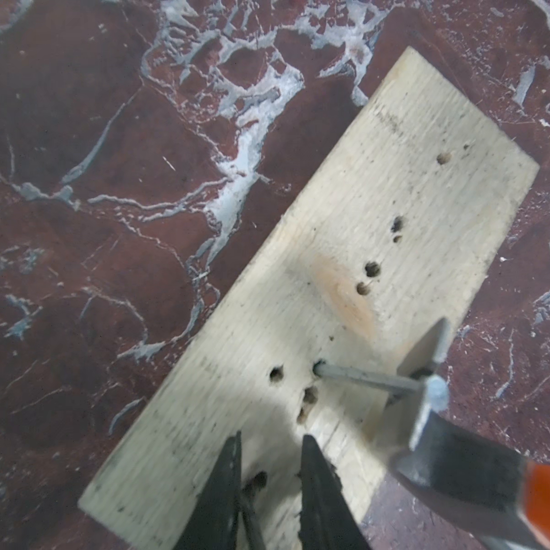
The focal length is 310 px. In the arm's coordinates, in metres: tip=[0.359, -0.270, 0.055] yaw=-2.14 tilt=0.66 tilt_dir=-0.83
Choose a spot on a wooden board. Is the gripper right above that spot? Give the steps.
Wooden board: at (377, 229)
Where the gripper would land: (266, 440)
Gap right in the picture ≈ 0.044 m
Gap up in the picture ≈ 0.070 m
Picture right, in the arm's axes = (cos(yaw), sin(yaw)) = (cos(-2.14), sin(-2.14)) = (-0.539, -0.842)
Picture up, in the arm's axes = (-sin(yaw), cos(yaw)) = (0.842, -0.539)
Move = gap right × picture right + gap up × picture up = 0.044 × (-0.539, -0.842) + 0.070 × (0.842, -0.539) = (0.035, -0.075) m
Target = tip + move = (0.359, -0.270) + (0.035, -0.075) = (0.394, -0.345) m
Length of the move = √(0.035² + (-0.075)²) = 0.083 m
Lined up (within 0.02 m)? 0.083 ≥ 0.02, so no
